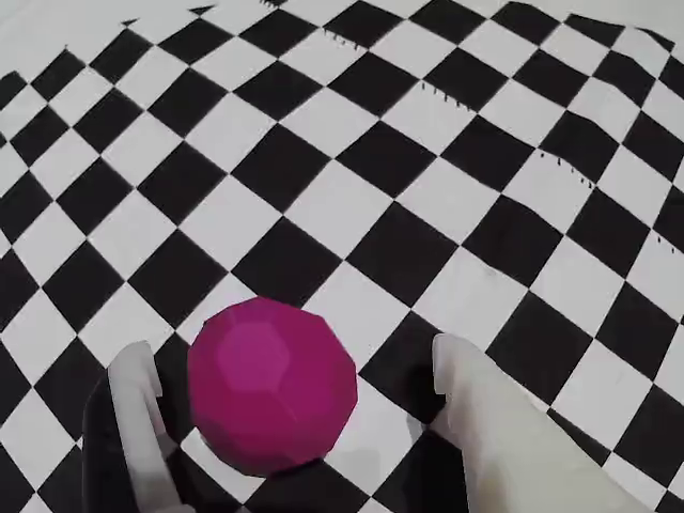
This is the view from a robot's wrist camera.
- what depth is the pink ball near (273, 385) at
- 9.4 cm
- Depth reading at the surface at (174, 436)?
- 12.0 cm
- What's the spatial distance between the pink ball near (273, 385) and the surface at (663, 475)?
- 9.5 cm
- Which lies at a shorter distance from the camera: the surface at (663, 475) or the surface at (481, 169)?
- The surface at (663, 475)
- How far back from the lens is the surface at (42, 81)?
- 17.0 cm
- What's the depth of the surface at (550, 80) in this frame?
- 17.0 cm
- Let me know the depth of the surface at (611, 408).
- 12.5 cm
